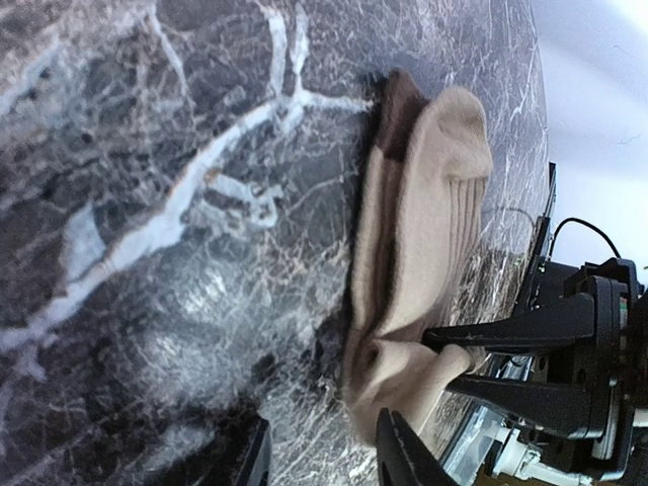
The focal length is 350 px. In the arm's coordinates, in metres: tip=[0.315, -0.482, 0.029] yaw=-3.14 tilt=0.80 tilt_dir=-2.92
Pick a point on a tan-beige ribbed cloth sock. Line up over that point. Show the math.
Tan-beige ribbed cloth sock: at (430, 162)
Where the gripper would land: (289, 405)
Offset right in the image: about 0.057 m
Offset up in the image: about 0.074 m
Image right, in the arm's axes = (cos(yaw), sin(yaw)) = (cos(-3.14), sin(-3.14)) = (-1.000, -0.002)
Image up, in the arm's axes = (-sin(yaw), cos(yaw)) = (0.002, -1.000)
Move = offset right * image right + offset up * image up = 0.057 * (-1.000, -0.002) + 0.074 * (0.002, -1.000) = (-0.057, -0.074) m
Goal = tip + move = (0.315, -0.482) + (-0.057, -0.074) = (0.258, -0.556) m
Length of the move = sqrt((-0.057)^2 + (-0.074)^2) = 0.093 m
Already lined up (within 0.02 m)? 0.093 >= 0.02, so no
